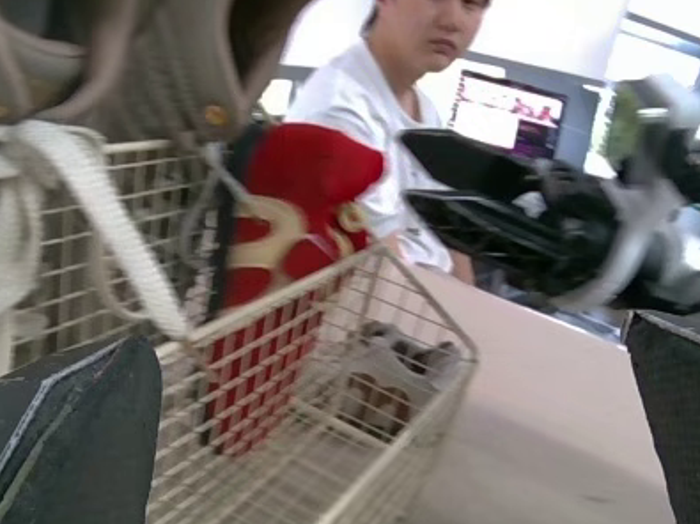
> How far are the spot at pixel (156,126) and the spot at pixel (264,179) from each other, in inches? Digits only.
2.2
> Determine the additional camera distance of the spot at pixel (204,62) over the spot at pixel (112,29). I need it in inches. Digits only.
1.5
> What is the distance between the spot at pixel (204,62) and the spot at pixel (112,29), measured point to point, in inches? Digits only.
1.8
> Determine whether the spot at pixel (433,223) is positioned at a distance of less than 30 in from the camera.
Yes
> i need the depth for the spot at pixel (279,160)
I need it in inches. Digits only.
12.9
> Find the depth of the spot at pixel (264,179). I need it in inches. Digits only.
12.8
